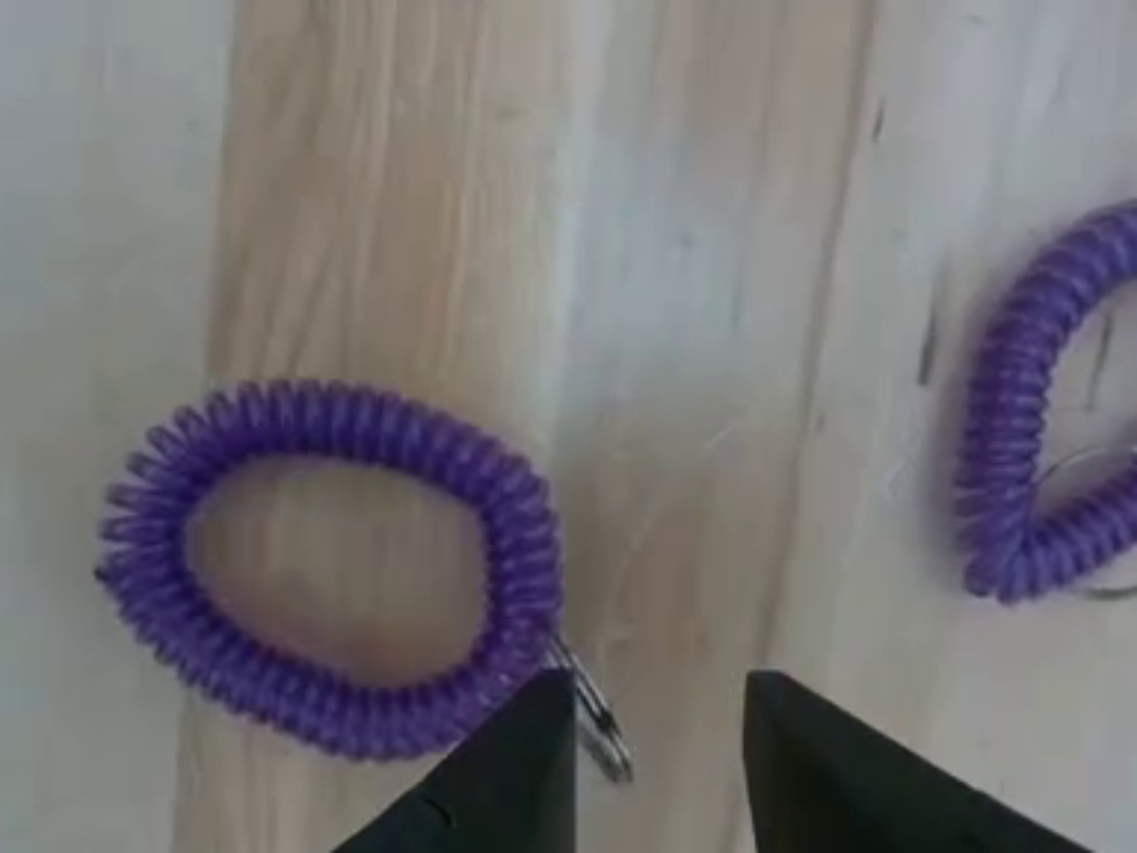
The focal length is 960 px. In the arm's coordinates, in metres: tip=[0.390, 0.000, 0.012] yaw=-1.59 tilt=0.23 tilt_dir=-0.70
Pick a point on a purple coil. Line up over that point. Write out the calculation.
Purple coil: pixel (279, 419)
Where the gripper would land: (620, 642)
Offset right in the image ≈ -0.043 m
Offset up in the image ≈ 0.031 m
Image right, in the arm's axes = (cos(yaw), sin(yaw)) = (cos(-1.59), sin(-1.59)) = (-0.019, -1.000)
Image up, in the arm's axes = (-sin(yaw), cos(yaw)) = (1.000, -0.019)
Move = offset right × image right + offset up × image up = -0.043 × (-0.019, -1.000) + 0.031 × (1.000, -0.019) = (0.032, 0.042) m
New position = tip + move = (0.390, 0.000) + (0.032, 0.042) = (0.422, 0.042) m
Length of the move = √(0.032² + 0.042²) = 0.053 m
Already lined up (within 0.02 m)? 0.053 ≥ 0.02, so no
